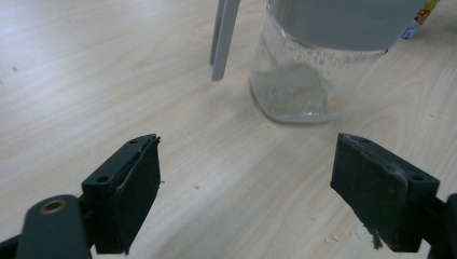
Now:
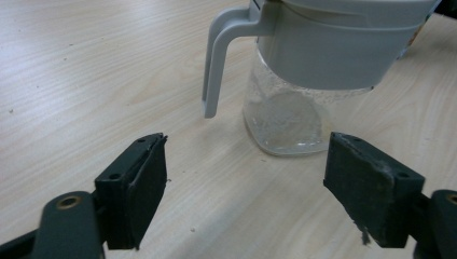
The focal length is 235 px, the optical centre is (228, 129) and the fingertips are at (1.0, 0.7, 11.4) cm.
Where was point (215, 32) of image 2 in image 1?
out of view
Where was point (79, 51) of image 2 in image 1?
[83, 14]
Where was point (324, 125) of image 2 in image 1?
[330, 97]
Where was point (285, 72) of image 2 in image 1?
[297, 28]
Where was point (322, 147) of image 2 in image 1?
[328, 117]
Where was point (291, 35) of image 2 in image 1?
out of view
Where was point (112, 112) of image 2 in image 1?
[118, 74]
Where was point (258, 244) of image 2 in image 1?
[261, 203]
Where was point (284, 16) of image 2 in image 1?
out of view
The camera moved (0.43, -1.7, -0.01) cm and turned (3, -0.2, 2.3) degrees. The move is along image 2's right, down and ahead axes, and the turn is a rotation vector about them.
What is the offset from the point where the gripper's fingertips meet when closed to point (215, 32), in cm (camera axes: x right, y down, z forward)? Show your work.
In image 1: out of view, so can't triangulate
Depth by eye ≈ 14.1 cm
Right of the camera = (x - centre x) · depth / focal length = (215 - 228) · 14.1 / 235 = -0.8 cm
Down from the camera = (y - centre y) · depth / focal length = (32 - 129) · 14.1 / 235 = -5.8 cm
Offset = (right, down, depth) - fingertips = (-0.8, -5.8, 14.1) - (1.0, 0.7, 11.4) = (-1.8, -6.5, 2.7) cm
Would closing now pinch that exact spot? no
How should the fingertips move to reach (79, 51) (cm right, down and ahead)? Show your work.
In image 1: (83, 14)
Lens distortion: small
Corrected for the turn = (83, 14) rotated by (-3, 0.2, -2.3) degrees = (83, 35)
Shift in y = 35 - 51 = -16 px
Pixels from centre = 35 - 129 = -94 px
Depth = (focal length · move down - pixels from centre · move ahead) / shift = (235 · (-1.7) - (-94) · (-0.01)) / (-16) = (-399.5 - 0.94) / (-16) = -400.44 / (-16) = 25.0 cm
Right of the camera ≈ -16.1 cm
Down from the camera ≈ -8.5 cm
Offset = (right, down, depth) - fingertips = (-16.1, -8.5, 25.0) - (1.0, 0.7, 11.4) = (-17.1, -9.2, 13.6) cm
Would closing now pinch that exact spot? no
